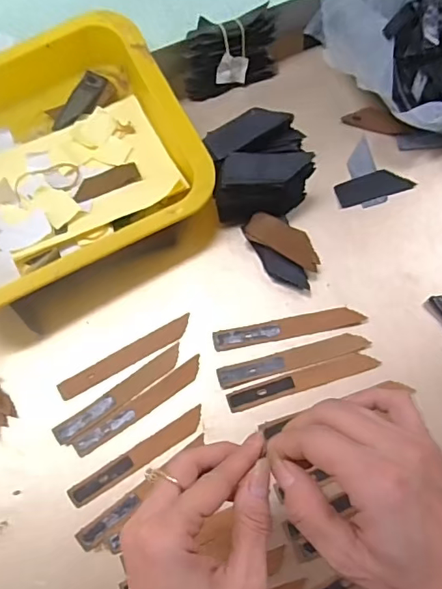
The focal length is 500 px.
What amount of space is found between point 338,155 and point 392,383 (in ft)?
0.68

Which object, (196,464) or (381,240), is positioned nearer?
(196,464)

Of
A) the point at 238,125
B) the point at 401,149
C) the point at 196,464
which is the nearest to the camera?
the point at 196,464

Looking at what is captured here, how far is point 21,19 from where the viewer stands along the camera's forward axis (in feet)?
1.67

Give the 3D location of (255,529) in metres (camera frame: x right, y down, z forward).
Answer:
(0.017, 0.114, 0.233)

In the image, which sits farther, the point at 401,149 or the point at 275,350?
the point at 401,149

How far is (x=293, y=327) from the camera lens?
1.386 ft

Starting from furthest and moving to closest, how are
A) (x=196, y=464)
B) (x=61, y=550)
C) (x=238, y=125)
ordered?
(x=238, y=125)
(x=61, y=550)
(x=196, y=464)

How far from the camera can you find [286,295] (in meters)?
0.43

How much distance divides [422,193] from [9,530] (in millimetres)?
449

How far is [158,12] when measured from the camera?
19.77 inches

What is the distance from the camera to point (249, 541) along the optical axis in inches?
9.04

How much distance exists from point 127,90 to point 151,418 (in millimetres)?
292

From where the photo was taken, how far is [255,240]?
1.432 ft

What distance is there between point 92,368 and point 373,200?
285 mm

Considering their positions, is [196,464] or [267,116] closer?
[196,464]

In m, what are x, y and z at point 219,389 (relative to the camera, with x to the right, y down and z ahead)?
(-0.002, 0.079, 0.408)

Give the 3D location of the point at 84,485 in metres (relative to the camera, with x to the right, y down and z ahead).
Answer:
(-0.109, 0.154, 0.384)

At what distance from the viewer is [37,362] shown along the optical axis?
16.78 inches

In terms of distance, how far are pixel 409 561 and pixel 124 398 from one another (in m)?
0.26

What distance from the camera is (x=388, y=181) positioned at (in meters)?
0.46

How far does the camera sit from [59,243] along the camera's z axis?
1.352ft

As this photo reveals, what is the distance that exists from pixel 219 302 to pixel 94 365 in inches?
4.72
